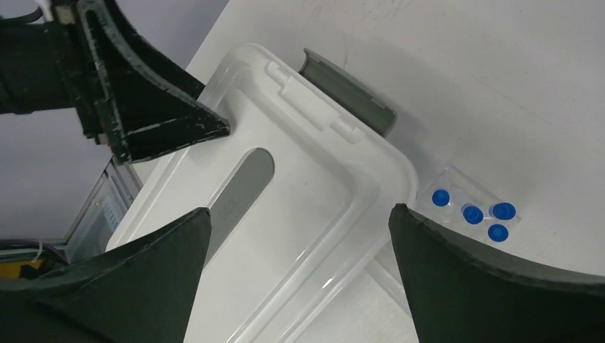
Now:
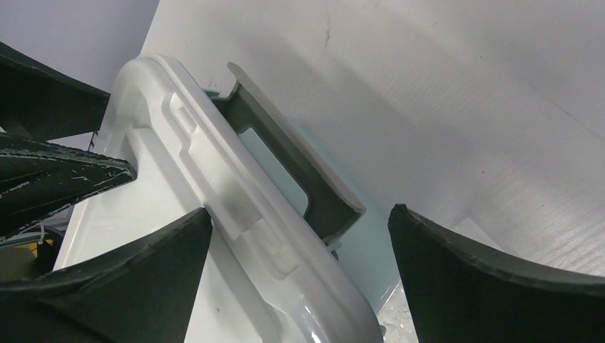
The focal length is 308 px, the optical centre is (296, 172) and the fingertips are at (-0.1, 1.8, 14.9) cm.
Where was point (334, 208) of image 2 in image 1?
[379, 117]
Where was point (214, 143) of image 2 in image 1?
[303, 84]
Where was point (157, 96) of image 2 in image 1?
[260, 62]
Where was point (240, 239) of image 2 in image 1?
[324, 131]
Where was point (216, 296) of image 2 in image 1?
[306, 174]
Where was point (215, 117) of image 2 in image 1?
[300, 73]
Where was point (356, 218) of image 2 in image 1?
[394, 122]
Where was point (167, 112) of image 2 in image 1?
[266, 72]
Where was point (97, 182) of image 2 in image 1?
[208, 131]
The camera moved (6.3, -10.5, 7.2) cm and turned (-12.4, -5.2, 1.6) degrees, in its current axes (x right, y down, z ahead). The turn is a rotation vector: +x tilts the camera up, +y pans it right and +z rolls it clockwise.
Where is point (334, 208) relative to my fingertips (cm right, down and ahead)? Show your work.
Match in image 1: (379, 117)
Lens distortion: small
Without the rotation = (379, 117) rotated by (12.4, 5.2, -1.6) degrees = (414, 38)
Parallax in y = 38 − 208 = -170 px
Pixels from centre = 38 − 172 = -134 px
Depth = (focal length × move down − pixels from centre × move ahead) / parallax = (308 × (-10.5) − (-134) × 7.2) / (-170) = (-3234 − (-964.8)) / (-170) = -2269.2 / (-170) = 13.3 cm
Right of the camera = (x − centre x) × depth / focal length = (334 − 296) × 13.3 / 308 = 1.6 cm
Down from the camera = (y − centre y) × depth / focal length = (208 − 172) × 13.3 / 308 = 1.6 cm
Offset = (right, down, depth) − fingertips = (1.6, 1.6, 13.3) − (-0.1, 1.8, 14.9) = (1.7, -0.2, -1.6) cm
Would the fingertips close on that exact spot? maybe
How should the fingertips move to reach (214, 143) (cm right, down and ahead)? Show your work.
Match in image 1: (303, 84)
Lens distortion: small
Without the rotation = (303, 84) rotated by (12.4, 5.2, -1.6) degrees = (329, 4)
Parallax in y = 4 − 143 = -139 px
Pixels from centre = 4 − 172 = -168 px
Depth = (focal length × move down − pixels from centre × move ahead) / parallax = (308 × (-10.5) − (-168) × 7.2) / (-139) = (-3234 − (-1209.6)) / (-139) = -2024.4 / (-139) = 14.6 cm
Right of the camera = (x − centre x) × depth / focal length = (214 − 296) × 14.6 / 308 = -3.9 cm
Down from the camera = (y − centre y) × depth / focal length = (143 − 172) × 14.6 / 308 = -1.4 cm
Offset = (right, down, depth) − fingertips = (-3.9, -1.4, 14.6) − (-0.1, 1.8, 14.9) = (-3.8, -3.2, -0.3) cm
Would the fingertips close on that exact spot? no
